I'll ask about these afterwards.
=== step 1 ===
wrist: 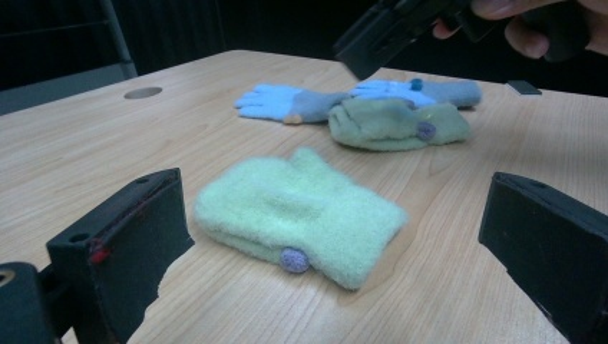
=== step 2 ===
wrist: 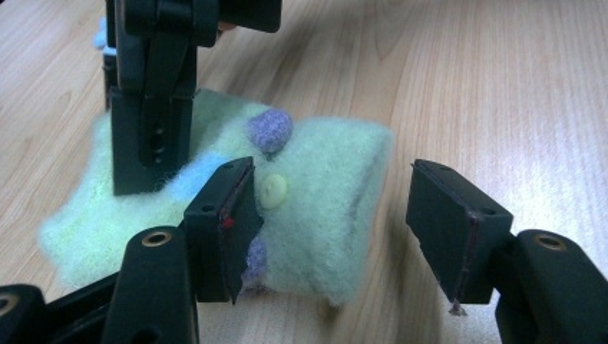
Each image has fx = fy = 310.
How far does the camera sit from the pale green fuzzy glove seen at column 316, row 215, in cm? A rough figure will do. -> About 9 centimeters.
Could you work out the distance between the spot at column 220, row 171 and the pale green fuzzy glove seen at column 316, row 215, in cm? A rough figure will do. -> About 3 centimeters.
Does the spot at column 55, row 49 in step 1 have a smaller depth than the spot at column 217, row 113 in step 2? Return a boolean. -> False
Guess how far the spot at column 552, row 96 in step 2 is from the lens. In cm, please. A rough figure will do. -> About 12 centimeters.
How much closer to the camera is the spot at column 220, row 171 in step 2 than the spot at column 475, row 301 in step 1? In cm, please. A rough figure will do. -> 5 centimeters.
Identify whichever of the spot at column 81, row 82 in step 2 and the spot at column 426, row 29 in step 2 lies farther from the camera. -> The spot at column 81, row 82 in step 2.
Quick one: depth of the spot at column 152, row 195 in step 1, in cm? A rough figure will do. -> About 8 centimeters.
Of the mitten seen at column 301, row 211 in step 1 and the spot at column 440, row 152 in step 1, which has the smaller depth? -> The mitten seen at column 301, row 211 in step 1.
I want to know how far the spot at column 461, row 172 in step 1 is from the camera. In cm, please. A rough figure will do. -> About 23 centimeters.
